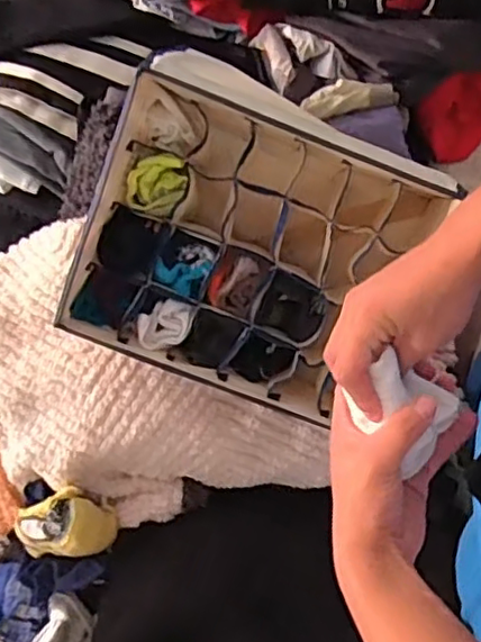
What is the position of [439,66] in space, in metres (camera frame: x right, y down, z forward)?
(0.244, -0.311, 0.812)

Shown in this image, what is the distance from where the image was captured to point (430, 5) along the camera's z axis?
0.793 meters

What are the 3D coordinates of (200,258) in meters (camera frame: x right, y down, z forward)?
(-0.037, -0.060, 0.651)

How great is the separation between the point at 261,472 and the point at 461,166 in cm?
52.9

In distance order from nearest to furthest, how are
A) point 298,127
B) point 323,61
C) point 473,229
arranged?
point 473,229, point 298,127, point 323,61

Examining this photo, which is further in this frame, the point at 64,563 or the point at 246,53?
the point at 246,53

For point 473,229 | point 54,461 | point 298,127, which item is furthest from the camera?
point 54,461

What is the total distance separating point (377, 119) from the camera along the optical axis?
2.761 ft

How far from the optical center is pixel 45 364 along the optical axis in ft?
2.468

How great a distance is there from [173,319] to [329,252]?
6.46 inches

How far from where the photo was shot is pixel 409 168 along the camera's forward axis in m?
0.620

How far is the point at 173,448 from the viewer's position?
743 mm

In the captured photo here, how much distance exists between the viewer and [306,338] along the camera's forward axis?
673mm

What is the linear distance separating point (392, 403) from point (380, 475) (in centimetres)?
4.8

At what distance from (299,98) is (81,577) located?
0.600 meters

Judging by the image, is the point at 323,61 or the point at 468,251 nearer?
the point at 468,251

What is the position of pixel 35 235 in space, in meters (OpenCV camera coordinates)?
(-0.225, -0.095, 0.776)

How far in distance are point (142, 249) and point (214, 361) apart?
125 millimetres

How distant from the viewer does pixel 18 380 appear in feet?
2.496

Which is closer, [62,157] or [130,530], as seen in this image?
[130,530]

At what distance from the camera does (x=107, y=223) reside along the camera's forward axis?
643 mm

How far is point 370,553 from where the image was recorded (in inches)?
17.80

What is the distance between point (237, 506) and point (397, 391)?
360mm
